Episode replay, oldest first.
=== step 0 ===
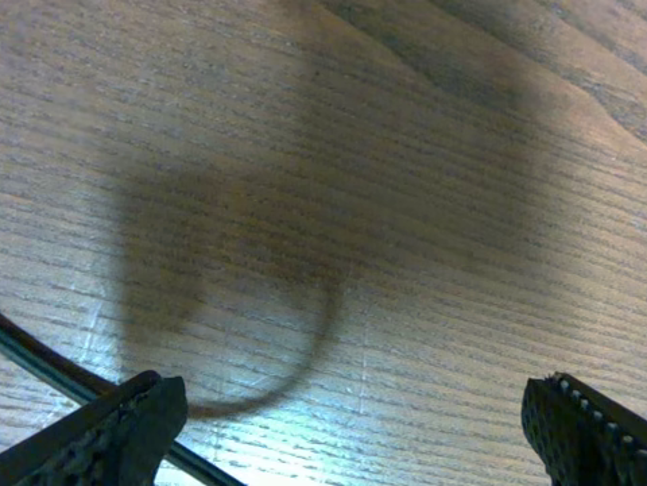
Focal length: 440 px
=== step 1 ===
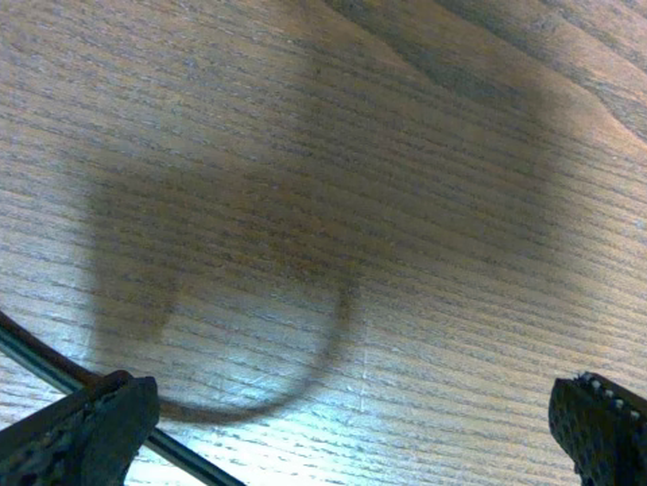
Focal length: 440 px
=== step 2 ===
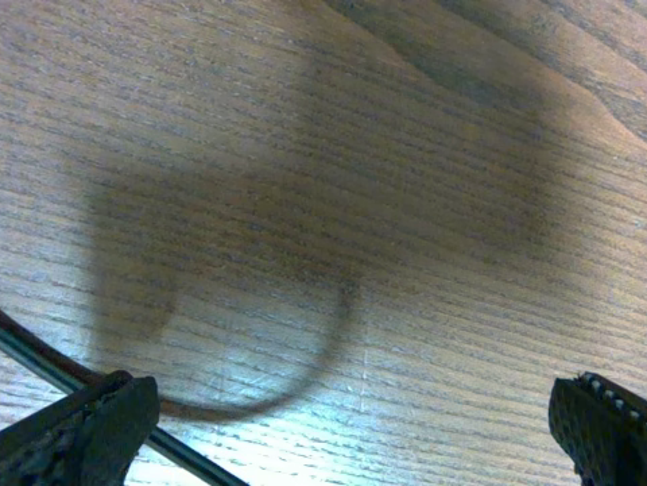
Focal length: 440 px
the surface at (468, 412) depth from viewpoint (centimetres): 13.3
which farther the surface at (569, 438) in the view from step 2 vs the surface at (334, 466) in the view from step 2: surface at (334, 466) in the view from step 2
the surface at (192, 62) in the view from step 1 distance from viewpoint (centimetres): 11.4
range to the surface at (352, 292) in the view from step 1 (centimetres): 12.5
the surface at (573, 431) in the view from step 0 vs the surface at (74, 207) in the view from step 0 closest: surface at (573, 431) in the view from step 0
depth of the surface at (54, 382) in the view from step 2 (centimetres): 11.7
